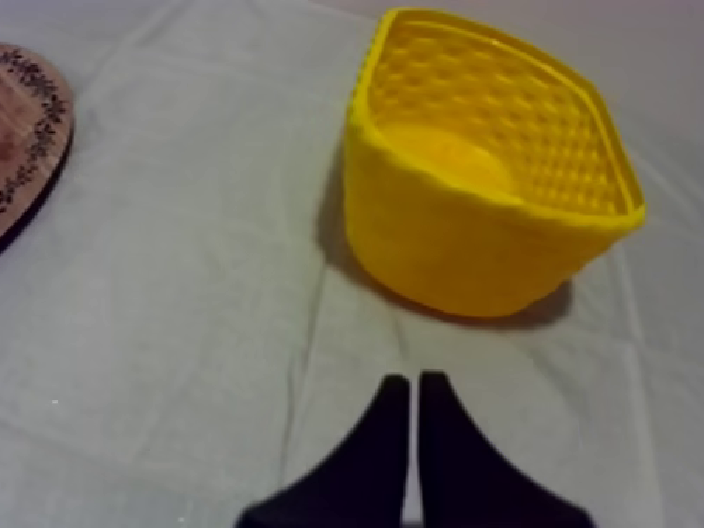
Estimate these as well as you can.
The span of the yellow basket near column 493, row 197 from edge to edge is fifteen centimetres.
